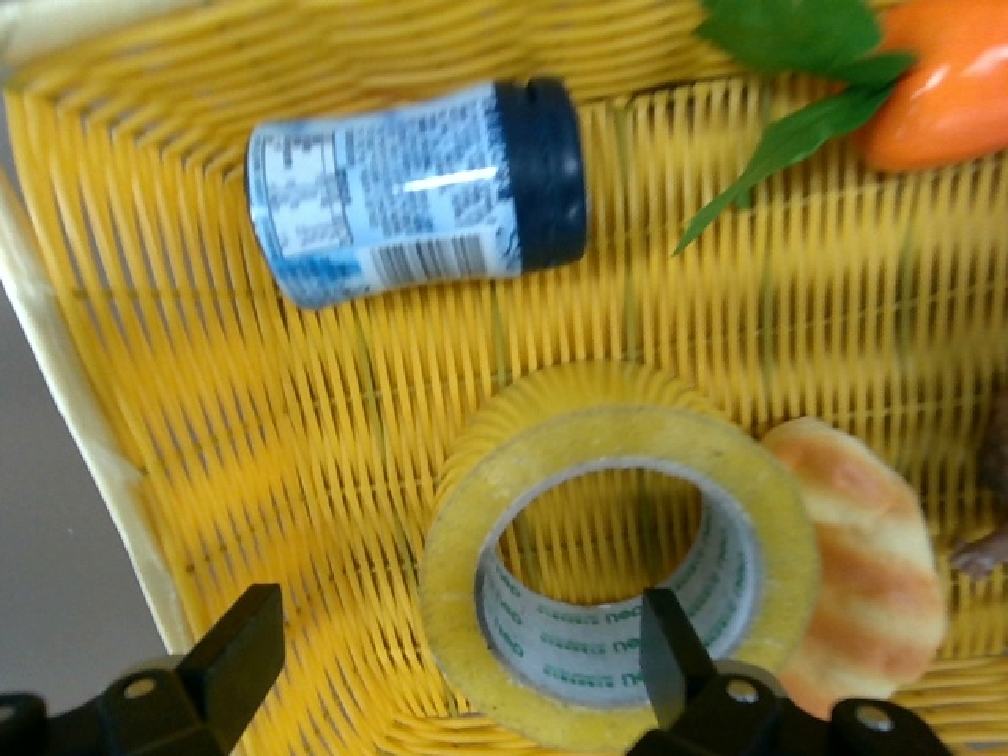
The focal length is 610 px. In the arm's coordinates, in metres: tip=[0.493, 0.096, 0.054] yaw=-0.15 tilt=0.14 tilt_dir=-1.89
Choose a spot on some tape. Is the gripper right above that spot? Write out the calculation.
Tape: at (552, 668)
Spot straight below the gripper: (469, 589)
Error right in the image ~ 0.025 m
Error up in the image ~ -0.036 m
Image right, in the arm's axes = (cos(yaw), sin(yaw)) = (cos(-0.15), sin(-0.15)) = (0.989, -0.149)
Image up, in the arm's axes = (-sin(yaw), cos(yaw)) = (0.149, 0.989)
Move = error right * image right + error up * image up = 0.025 * (0.989, -0.149) + (-0.036) * (0.149, 0.989) = (0.019, -0.039) m
New position = tip + move = (0.493, 0.096) + (0.019, -0.039) = (0.512, 0.057) m
Distance to move = sqrt(0.019**2 + (-0.039)**2) = 0.043 m
Lined up (within 0.02 m)? 0.043 >= 0.02, so no
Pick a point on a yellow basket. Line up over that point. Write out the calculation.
Yellow basket: at (263, 440)
Spot straight below the gripper: (469, 589)
Error right in the image ~ -0.069 m
Error up in the image ~ 0.030 m
Image right, in the arm's axes = (cos(yaw), sin(yaw)) = (cos(-0.15), sin(-0.15)) = (0.989, -0.149)
Image up, in the arm's axes = (-sin(yaw), cos(yaw)) = (0.149, 0.989)
Move = error right * image right + error up * image up = -0.069 * (0.989, -0.149) + 0.030 * (0.149, 0.989) = (-0.064, 0.040) m
New position = tip + move = (0.493, 0.096) + (-0.064, 0.040) = (0.429, 0.136) m
Distance to move = sqrt((-0.064)**2 + 0.040**2) = 0.075 m
Lined up before moving (within 0.02 m)? 0.075 >= 0.02, so no
